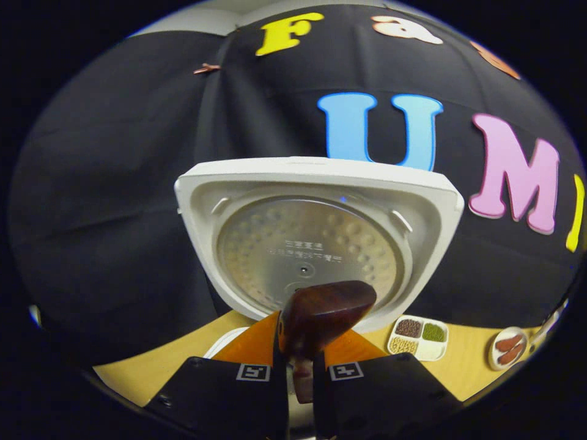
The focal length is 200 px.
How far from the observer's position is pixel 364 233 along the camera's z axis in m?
0.15

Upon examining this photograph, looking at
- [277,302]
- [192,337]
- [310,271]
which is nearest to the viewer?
[310,271]

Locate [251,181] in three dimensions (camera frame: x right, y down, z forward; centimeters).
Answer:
(-3.2, -3.3, 14.5)

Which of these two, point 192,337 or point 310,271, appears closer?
point 310,271

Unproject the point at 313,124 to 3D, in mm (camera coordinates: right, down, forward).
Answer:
(55, -300, 479)

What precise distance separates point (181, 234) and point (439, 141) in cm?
104.5

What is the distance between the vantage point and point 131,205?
0.65 metres

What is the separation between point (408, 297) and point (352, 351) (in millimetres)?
119

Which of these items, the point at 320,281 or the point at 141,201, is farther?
the point at 141,201

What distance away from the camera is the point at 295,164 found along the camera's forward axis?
144 mm

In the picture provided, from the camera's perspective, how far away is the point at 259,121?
0.56 metres

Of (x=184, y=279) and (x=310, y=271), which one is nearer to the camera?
(x=310, y=271)

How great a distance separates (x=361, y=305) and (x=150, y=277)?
101.1cm

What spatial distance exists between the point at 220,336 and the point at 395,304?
36.6cm

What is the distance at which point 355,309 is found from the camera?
0.06m

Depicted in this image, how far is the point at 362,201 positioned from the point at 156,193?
897mm

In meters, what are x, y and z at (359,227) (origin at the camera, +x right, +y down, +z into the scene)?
(0.051, 0.006, 0.146)

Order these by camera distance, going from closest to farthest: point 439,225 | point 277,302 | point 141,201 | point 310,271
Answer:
point 439,225, point 310,271, point 277,302, point 141,201

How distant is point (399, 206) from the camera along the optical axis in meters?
0.13

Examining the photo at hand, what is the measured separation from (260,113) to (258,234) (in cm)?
56.7

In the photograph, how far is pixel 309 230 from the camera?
0.16m

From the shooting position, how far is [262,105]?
54.9 centimetres

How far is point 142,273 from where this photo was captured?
688mm
